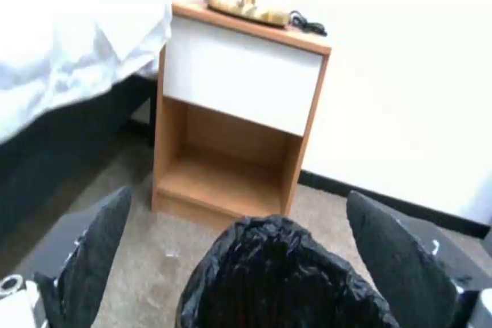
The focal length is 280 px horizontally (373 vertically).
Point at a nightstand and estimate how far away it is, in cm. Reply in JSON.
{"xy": [241, 81], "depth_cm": 65.9}
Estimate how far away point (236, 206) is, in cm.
78.8
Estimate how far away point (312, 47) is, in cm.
59.6
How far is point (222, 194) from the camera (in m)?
0.817
